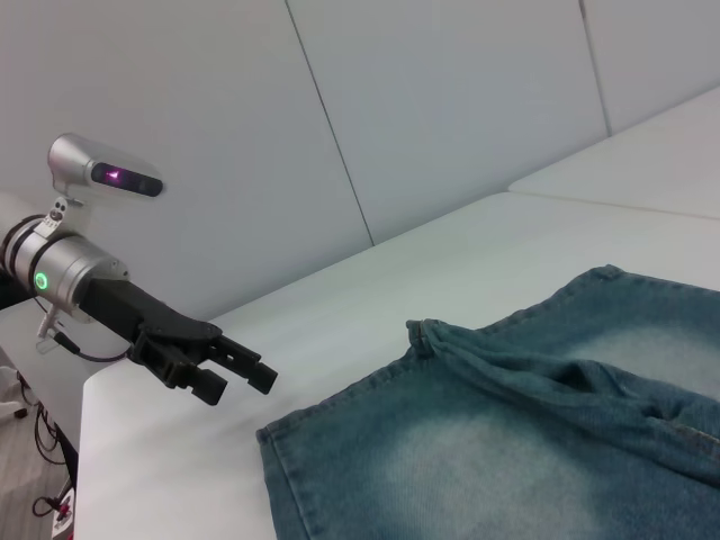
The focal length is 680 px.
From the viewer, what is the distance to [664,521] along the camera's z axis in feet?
1.049

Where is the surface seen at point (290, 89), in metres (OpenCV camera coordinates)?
(-0.093, -0.226, 0.846)

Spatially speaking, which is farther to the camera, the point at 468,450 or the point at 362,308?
the point at 362,308

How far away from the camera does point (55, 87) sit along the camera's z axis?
760mm

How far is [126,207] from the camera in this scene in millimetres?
823

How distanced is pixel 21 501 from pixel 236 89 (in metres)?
1.828

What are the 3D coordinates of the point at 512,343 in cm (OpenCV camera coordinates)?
(11.3, 5.6, 52.8)

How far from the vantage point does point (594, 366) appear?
401 millimetres

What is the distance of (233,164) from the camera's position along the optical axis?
848 millimetres

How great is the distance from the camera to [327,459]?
467 mm

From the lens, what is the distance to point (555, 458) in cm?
38.8

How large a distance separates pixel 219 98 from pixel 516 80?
0.401 meters

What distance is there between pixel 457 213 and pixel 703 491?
626 millimetres

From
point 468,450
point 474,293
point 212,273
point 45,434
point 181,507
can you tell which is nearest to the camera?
point 468,450

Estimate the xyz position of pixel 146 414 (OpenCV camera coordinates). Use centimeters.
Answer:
(-21.0, 13.7, 65.8)

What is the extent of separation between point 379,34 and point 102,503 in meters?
0.622

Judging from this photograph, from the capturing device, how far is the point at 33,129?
2.507 ft

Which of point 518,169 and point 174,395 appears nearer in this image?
point 174,395

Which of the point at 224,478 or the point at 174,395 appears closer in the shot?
the point at 224,478

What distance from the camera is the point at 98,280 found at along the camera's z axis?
541mm

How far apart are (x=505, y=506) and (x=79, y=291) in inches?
14.06

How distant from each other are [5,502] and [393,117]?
6.396ft

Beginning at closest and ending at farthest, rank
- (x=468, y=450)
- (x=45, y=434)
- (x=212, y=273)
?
(x=468, y=450), (x=212, y=273), (x=45, y=434)
